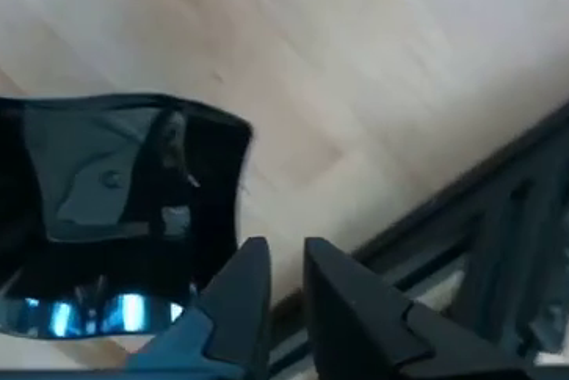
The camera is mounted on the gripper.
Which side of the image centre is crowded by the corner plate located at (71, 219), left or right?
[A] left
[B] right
A

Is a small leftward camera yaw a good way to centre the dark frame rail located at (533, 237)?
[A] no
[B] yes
A

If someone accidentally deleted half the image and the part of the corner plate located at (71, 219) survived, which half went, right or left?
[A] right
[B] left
A

